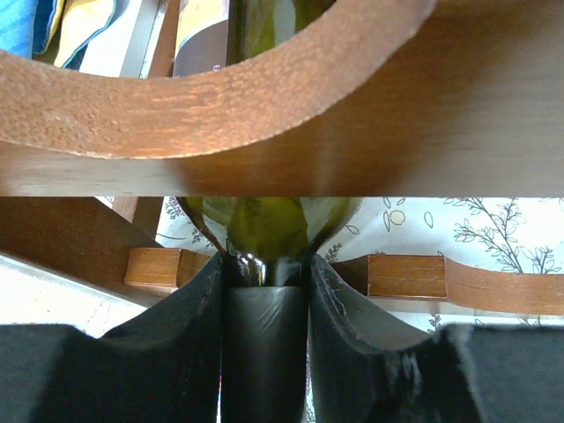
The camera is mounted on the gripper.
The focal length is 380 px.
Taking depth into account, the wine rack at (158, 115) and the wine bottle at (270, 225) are 6.0cm apart.
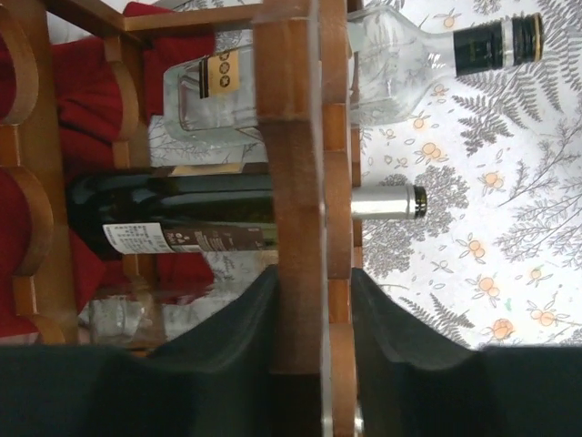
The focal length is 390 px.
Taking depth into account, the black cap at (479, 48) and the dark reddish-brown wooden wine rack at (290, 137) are 19.3cm apart.
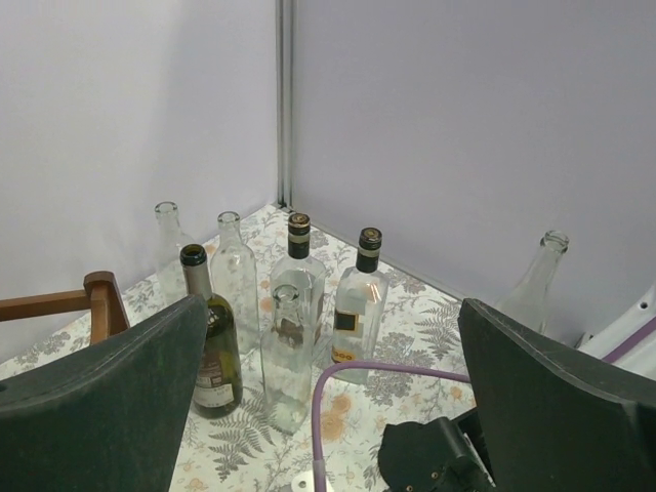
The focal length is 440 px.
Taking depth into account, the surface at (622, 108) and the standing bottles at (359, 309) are 47.1cm apart.
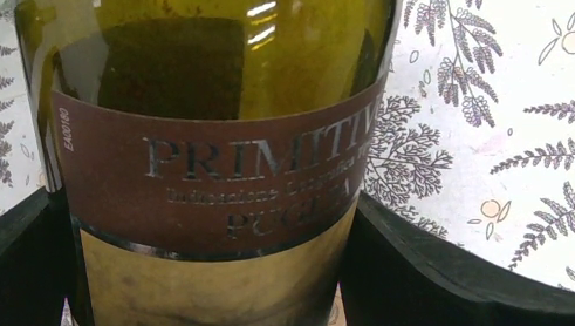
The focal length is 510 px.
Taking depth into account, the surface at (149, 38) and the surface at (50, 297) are 7.4cm apart.
